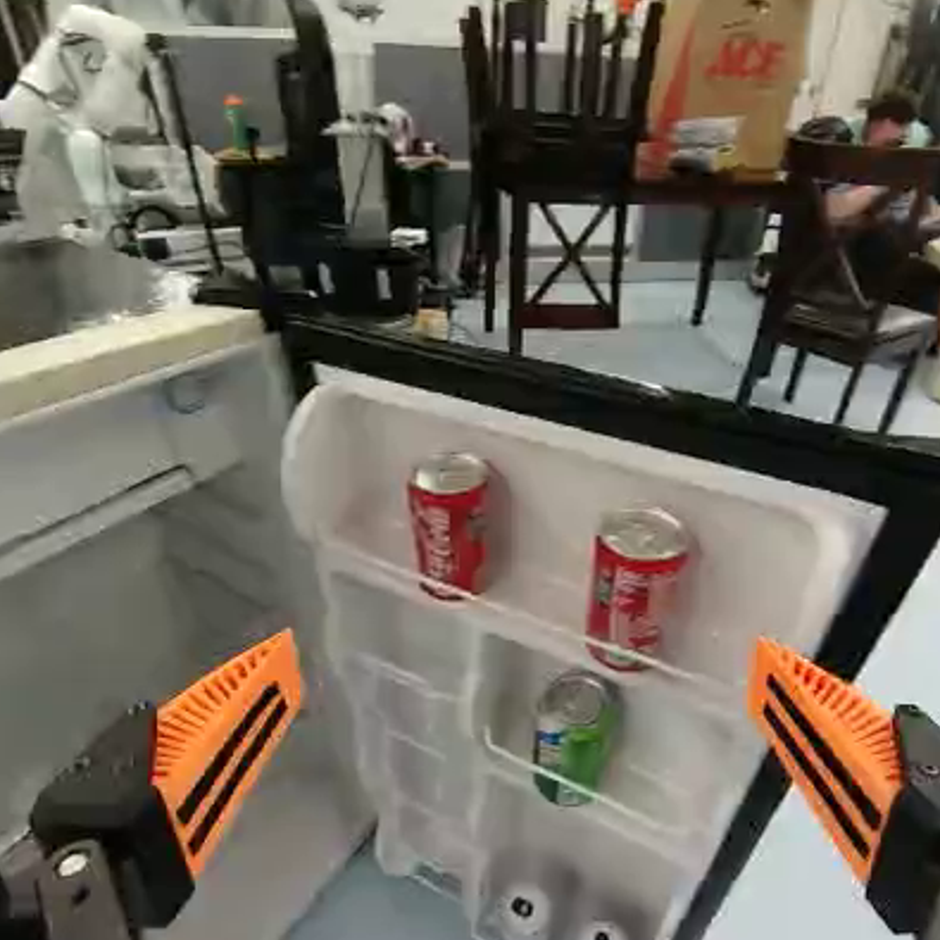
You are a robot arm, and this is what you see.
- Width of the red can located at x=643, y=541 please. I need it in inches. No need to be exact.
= 2
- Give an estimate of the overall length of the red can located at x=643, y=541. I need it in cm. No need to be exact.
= 9
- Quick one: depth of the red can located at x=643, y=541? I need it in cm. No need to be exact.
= 34
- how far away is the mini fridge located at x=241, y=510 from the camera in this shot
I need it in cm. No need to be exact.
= 61
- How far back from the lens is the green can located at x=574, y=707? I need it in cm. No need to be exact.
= 46
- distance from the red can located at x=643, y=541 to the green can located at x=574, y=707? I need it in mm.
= 185
